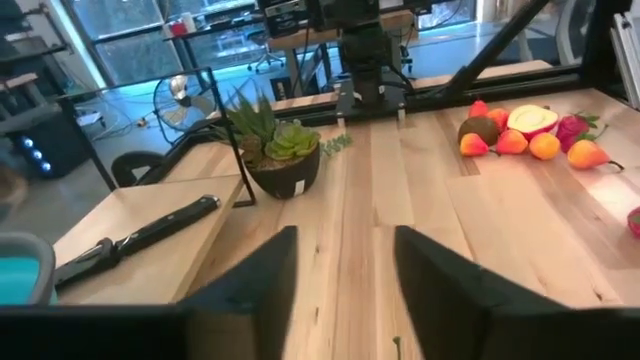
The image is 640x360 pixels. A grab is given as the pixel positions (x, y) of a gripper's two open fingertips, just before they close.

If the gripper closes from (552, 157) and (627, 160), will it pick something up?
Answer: No

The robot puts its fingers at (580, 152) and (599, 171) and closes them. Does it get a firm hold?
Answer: Yes

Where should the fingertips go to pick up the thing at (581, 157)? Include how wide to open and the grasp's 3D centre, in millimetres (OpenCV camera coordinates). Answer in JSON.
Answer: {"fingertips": [[558, 161], [621, 160]], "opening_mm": 57, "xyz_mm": [300, -24, 360]}

